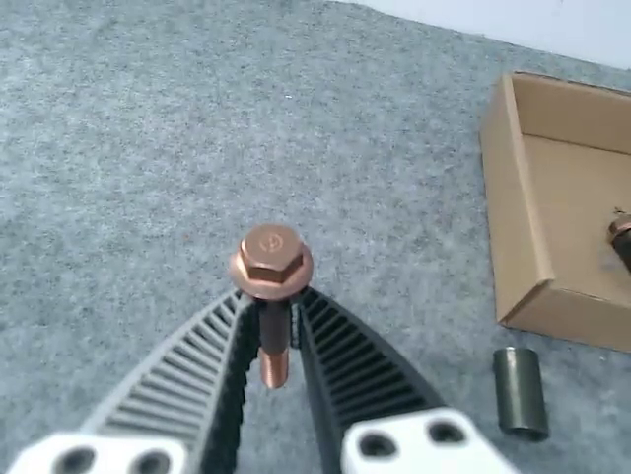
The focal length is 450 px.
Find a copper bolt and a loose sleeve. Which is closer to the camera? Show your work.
Copper bolt: pixel (271, 261), depth: about 11.0 cm
Loose sleeve: pixel (520, 391), depth: about 19.0 cm
Compare the depths: 11.0 < 19.0
Answer: copper bolt
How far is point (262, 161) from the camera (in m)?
0.282
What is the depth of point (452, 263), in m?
0.248
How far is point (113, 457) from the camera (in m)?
0.069
